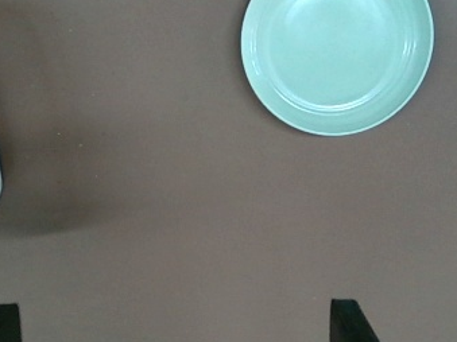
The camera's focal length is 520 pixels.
The Euclidean distance from the gripper fingertips to the plate at pixel (337, 22) is 442 mm.
